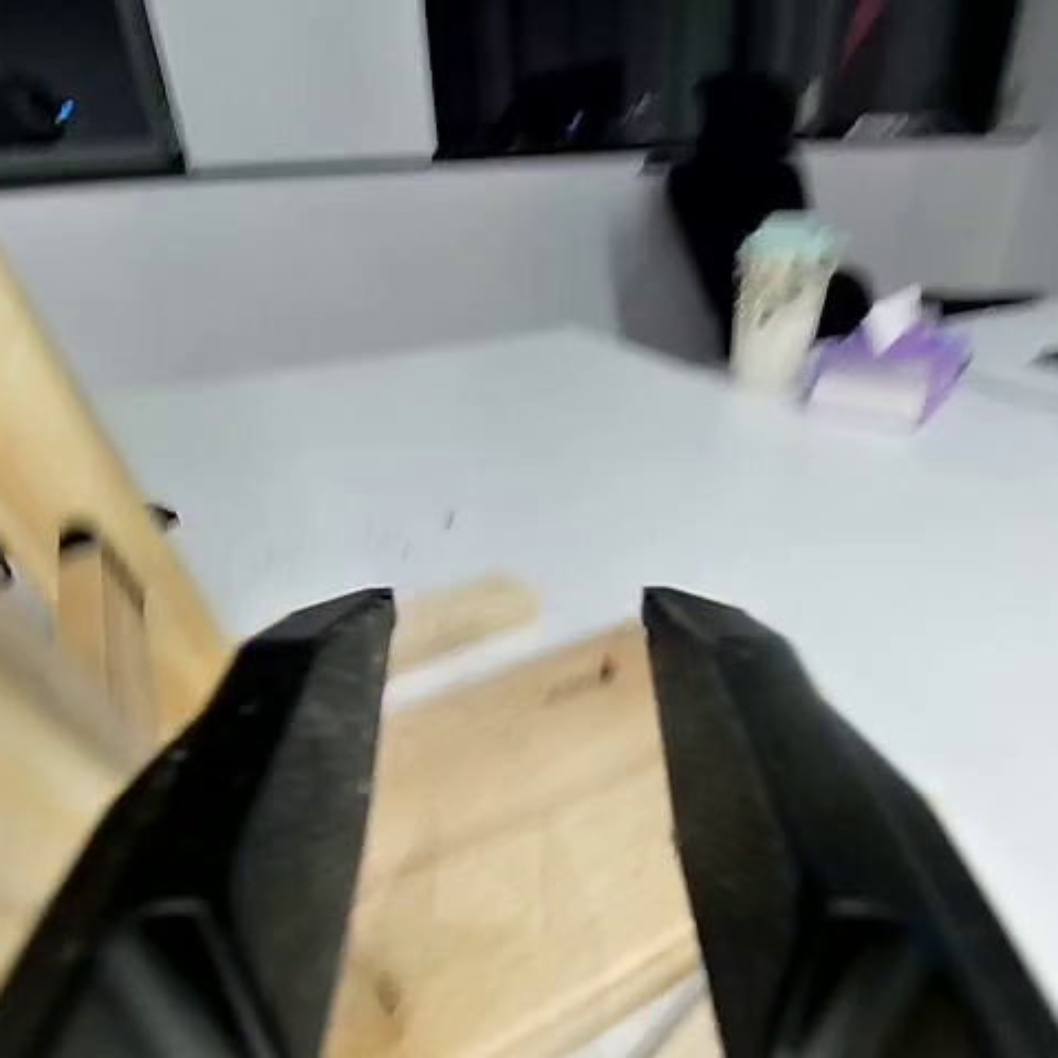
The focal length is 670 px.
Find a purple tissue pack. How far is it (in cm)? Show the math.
Position in the image: (895, 386)
Edges: (816, 355), (952, 383)
Size in pixels = sqrt((952 - 816)^2 + (383 - 355)^2) = 139 px
True size ≈ 11.9 cm
Depth = focal length * true size / size in pixels = 670 * 11.9 / 139 = 57.4 cm
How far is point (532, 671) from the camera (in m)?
0.30
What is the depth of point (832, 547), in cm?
42.5
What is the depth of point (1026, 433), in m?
0.57
